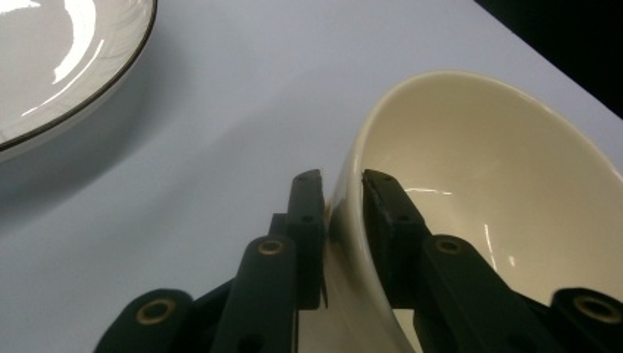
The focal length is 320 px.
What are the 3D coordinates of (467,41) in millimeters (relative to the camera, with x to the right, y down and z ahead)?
(127, -110, 258)

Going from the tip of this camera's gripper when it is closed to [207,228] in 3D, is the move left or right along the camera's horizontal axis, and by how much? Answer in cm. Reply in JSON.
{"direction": "left", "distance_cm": 5.2}

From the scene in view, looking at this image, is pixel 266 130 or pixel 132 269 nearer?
pixel 132 269

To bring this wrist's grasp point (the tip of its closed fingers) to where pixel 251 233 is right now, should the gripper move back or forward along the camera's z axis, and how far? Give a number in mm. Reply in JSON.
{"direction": "forward", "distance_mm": 21}

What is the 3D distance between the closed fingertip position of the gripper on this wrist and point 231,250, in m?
0.05

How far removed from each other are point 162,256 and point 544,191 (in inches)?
5.88

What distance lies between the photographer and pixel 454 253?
65 mm

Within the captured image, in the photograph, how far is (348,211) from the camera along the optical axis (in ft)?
0.26

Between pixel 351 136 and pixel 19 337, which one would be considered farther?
pixel 351 136

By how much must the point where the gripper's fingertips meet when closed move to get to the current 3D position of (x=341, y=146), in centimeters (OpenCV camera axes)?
(0.6, -2.4, 5.6)

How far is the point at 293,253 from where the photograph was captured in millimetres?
66

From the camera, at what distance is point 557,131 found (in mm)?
113

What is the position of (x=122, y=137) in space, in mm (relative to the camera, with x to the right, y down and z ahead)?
(-79, -17, 133)

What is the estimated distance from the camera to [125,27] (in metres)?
0.14

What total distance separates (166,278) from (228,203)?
0.04 meters

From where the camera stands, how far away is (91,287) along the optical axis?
108 millimetres

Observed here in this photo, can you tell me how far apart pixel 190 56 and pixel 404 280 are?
0.15m

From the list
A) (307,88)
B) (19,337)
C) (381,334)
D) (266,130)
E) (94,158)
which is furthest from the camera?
(307,88)

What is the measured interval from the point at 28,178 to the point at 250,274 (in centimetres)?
10.9

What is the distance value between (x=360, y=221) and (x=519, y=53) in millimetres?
290

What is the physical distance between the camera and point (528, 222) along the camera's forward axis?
0.426ft

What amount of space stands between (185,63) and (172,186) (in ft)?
0.22

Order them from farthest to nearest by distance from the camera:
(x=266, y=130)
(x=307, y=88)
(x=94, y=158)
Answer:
(x=307, y=88) > (x=266, y=130) > (x=94, y=158)

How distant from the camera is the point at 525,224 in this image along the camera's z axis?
0.430 feet

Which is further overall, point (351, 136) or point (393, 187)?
point (351, 136)

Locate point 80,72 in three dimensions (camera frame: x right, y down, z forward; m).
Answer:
(-0.097, -0.043, 0.132)

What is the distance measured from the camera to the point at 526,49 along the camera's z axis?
0.29 m
